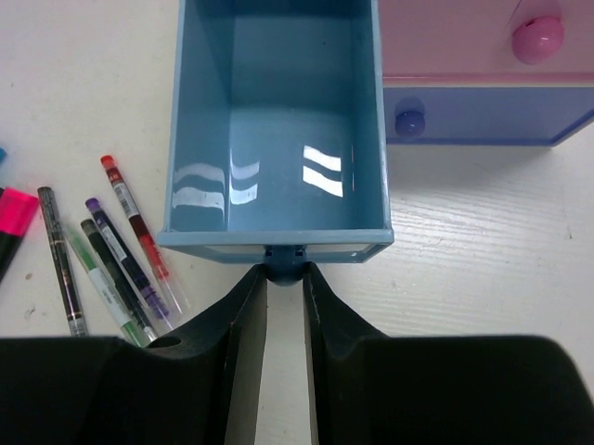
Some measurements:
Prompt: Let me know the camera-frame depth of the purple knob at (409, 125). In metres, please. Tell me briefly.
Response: The depth of the purple knob at (409, 125) is 0.240 m.

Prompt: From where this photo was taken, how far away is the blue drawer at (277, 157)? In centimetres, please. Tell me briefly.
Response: The depth of the blue drawer at (277, 157) is 16.7 cm.

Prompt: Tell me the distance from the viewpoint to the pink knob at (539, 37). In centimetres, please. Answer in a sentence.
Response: The range from the camera to the pink knob at (539, 37) is 15.3 cm.

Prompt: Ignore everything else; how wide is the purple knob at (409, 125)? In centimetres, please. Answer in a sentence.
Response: From the image, the width of the purple knob at (409, 125) is estimated at 2.0 cm.

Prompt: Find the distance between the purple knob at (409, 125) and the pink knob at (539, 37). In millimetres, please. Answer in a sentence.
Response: The purple knob at (409, 125) and the pink knob at (539, 37) are 92 mm apart.

